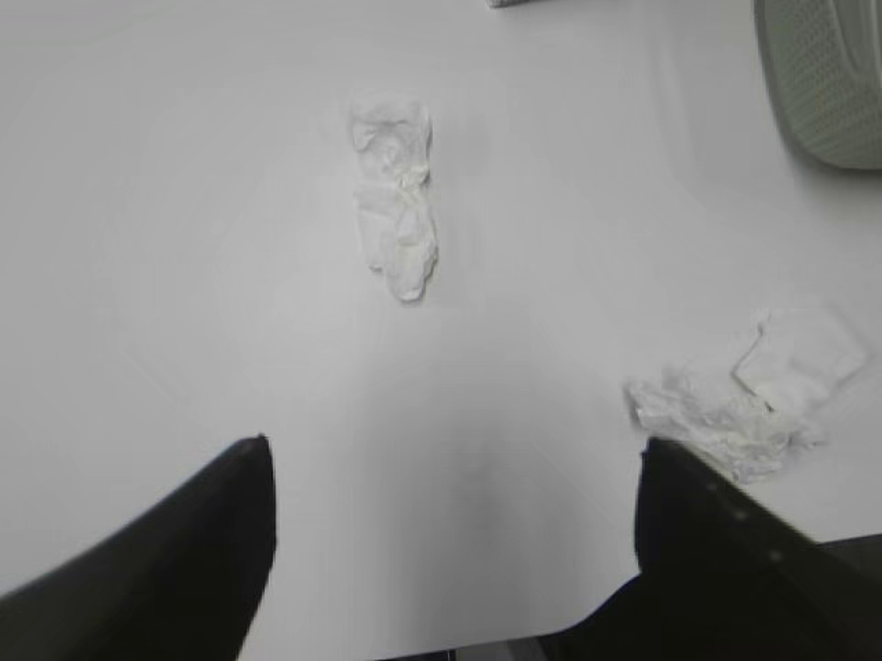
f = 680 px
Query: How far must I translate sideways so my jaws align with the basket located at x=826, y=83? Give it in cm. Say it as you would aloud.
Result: Right: seventeen centimetres.
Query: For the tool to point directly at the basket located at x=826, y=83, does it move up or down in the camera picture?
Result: Up.
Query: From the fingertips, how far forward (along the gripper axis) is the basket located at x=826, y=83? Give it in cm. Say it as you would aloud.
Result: Twenty-three centimetres.
